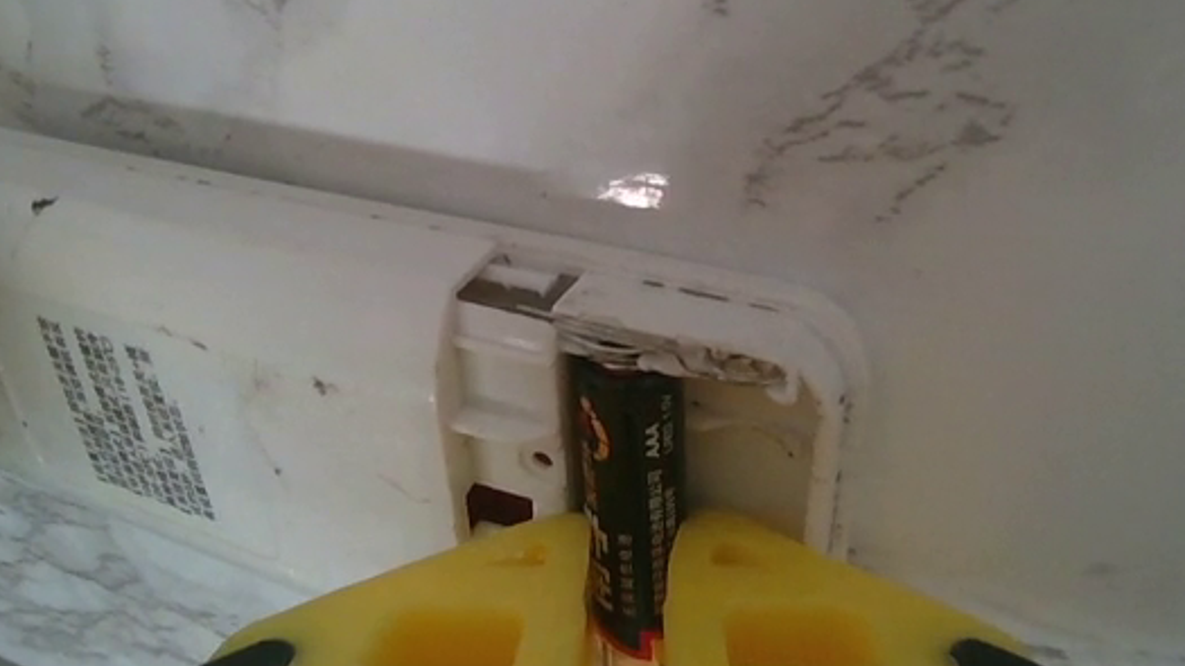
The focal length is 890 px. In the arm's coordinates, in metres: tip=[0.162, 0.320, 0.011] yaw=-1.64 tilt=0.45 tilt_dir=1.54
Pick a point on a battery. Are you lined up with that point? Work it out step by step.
Battery: pixel (626, 412)
Going straight down, the gripper lands at: (653, 502)
Offset right in the picture ≈ 0.002 m
Offset up in the picture ≈ 0.022 m
Picture right, in the arm's axes = (cos(yaw), sin(yaw)) = (cos(-1.64), sin(-1.64)) = (-0.069, -0.998)
Picture up, in the arm's axes = (-sin(yaw), cos(yaw)) = (0.998, -0.069)
Move = offset right * picture right + offset up * picture up = 0.002 * (-0.069, -0.998) + 0.022 * (0.998, -0.069) = (0.022, -0.004) m
New position = tip + move = (0.162, 0.320) + (0.022, -0.004) = (0.184, 0.316) m
Distance to move = sqrt(0.022^2 + (-0.004)^2) = 0.022 m
Lined up (within 0.02 m)? 0.022 >= 0.02, so no
